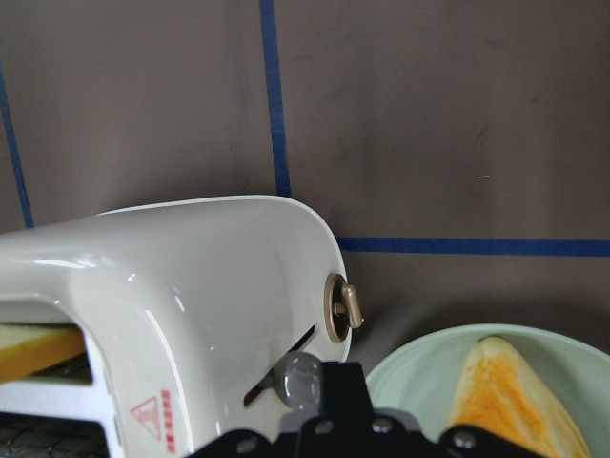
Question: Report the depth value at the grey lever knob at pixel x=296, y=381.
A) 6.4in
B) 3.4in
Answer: A)

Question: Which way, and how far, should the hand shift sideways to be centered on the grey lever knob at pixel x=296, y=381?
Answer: Left: 0.6in

